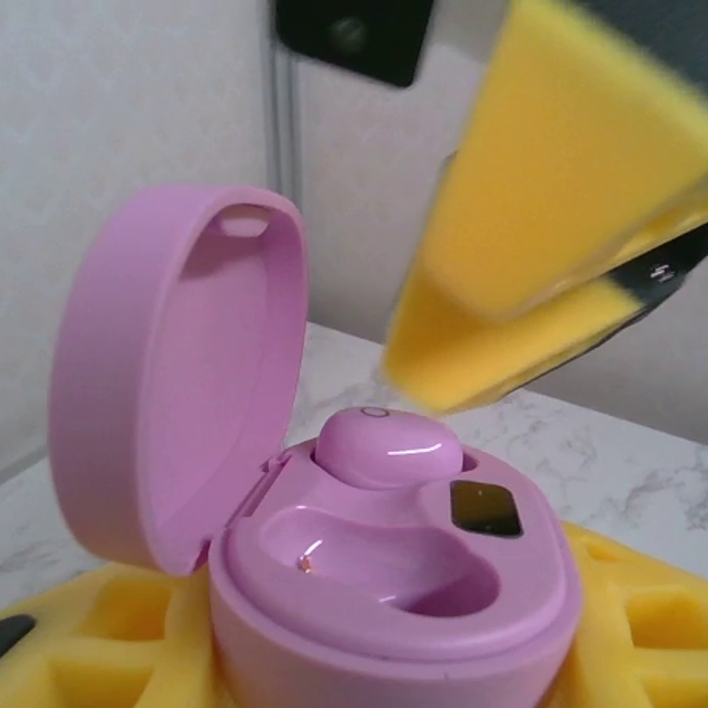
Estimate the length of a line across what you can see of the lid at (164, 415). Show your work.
Physical size ≈ 3.6 cm
Edges: (132, 563), (216, 187)
Apparent size = √((216 - 132)² + (563 - 187)²) = 385 px
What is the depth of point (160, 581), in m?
0.07
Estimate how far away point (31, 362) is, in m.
0.58
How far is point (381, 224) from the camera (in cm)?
80.3
